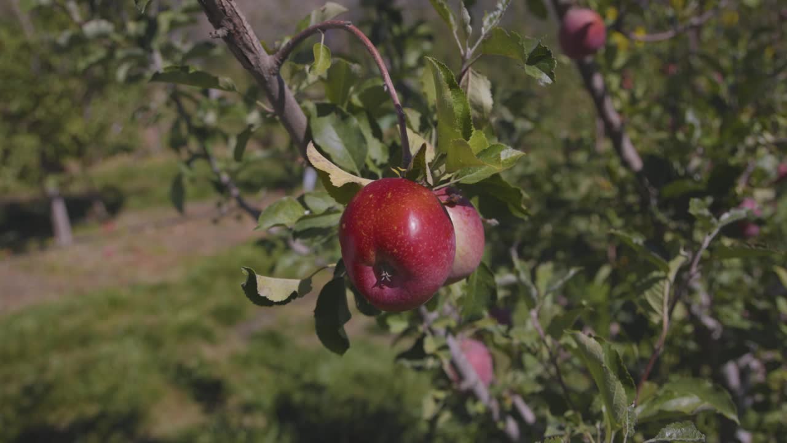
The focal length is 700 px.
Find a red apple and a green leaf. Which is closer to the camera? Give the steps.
Red apple: at (396, 243), depth ~ 39.0 cm
Green leaf: at (687, 400), depth ~ 51.4 cm
Depths: 39.0 < 51.4
Closer: red apple
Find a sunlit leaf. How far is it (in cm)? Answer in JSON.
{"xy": [193, 78], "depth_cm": 47.4}
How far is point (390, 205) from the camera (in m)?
0.390
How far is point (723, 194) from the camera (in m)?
0.644
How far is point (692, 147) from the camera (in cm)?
76.4
